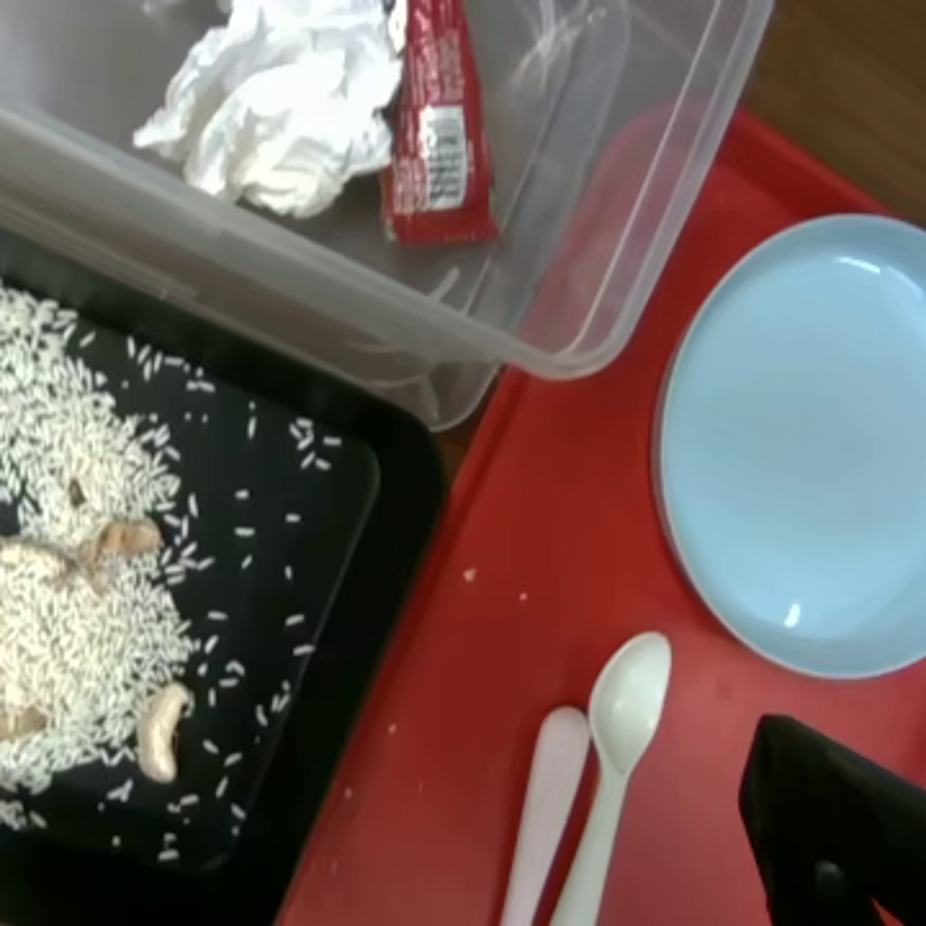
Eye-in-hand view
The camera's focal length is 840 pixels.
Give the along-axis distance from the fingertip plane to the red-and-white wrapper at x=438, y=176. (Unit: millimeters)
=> Approx. 224 millimeters.
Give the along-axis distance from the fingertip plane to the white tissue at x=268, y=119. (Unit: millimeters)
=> Approx. 210 millimeters.
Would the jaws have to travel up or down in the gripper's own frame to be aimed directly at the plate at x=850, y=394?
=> For pointing at the plate at x=850, y=394, the required vertical shift in the gripper's frame is down.
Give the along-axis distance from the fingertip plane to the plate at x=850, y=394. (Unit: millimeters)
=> Approx. 261 millimeters.
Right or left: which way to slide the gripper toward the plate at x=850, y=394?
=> My answer: right.
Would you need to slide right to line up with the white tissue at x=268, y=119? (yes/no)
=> No.
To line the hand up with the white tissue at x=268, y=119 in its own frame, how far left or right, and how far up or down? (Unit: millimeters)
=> The alignment correction needed for the white tissue at x=268, y=119 in the tool frame is 24 millimeters to the left and 55 millimeters up.
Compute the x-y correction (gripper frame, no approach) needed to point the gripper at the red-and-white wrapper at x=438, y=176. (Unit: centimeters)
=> You'd move 3.1 centimeters to the right and 3.6 centimeters up.
